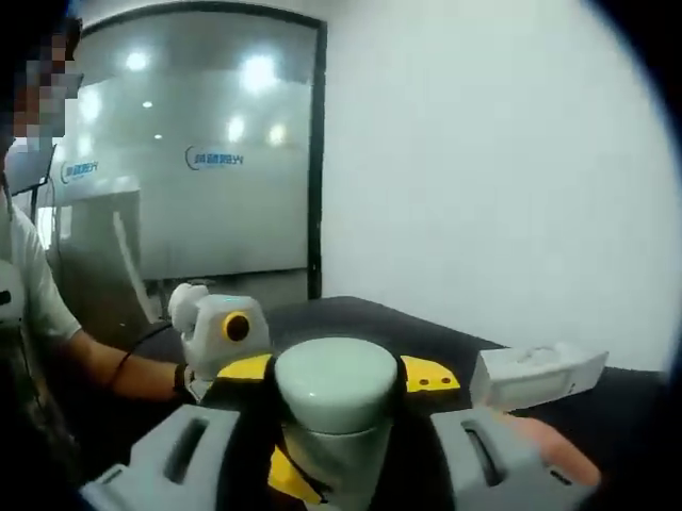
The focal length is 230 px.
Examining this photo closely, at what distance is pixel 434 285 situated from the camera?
523mm

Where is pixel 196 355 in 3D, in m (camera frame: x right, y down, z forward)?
(-0.111, 0.079, 0.138)

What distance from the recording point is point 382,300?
683 mm

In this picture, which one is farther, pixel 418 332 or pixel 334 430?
pixel 418 332

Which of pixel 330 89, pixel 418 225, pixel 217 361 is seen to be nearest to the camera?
pixel 217 361

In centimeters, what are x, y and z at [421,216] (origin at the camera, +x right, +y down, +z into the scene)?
(21.1, -9.7, 54.6)

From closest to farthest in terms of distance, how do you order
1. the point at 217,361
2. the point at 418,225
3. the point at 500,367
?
the point at 217,361 < the point at 500,367 < the point at 418,225

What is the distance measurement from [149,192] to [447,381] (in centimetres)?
95.4

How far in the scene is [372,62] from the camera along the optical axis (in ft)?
2.003

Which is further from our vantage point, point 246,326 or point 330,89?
point 330,89

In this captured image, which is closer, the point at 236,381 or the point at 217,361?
the point at 236,381

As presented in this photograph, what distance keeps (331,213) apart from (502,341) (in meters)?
0.730

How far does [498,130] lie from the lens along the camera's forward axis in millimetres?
340

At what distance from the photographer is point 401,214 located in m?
0.600

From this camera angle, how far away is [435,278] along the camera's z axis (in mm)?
520

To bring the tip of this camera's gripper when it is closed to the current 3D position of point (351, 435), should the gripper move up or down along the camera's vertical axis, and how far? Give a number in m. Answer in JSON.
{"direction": "down", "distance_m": 0.019}

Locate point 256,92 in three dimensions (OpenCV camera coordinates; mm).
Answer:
(-362, -711, 747)

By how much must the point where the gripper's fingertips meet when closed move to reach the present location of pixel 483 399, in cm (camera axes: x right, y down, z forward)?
(16.6, 12.4, 6.3)

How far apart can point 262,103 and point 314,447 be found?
1066 mm

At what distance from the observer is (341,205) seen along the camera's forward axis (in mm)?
827

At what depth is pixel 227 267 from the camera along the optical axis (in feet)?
2.621

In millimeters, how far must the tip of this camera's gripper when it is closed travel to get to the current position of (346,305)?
572

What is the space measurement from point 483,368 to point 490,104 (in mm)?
523

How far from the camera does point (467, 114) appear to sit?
15.43 inches

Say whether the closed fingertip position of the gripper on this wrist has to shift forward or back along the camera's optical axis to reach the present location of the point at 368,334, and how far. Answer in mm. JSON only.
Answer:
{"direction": "forward", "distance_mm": 349}

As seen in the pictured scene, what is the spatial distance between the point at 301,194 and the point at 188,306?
837 millimetres

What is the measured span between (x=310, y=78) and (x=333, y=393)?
1.236m
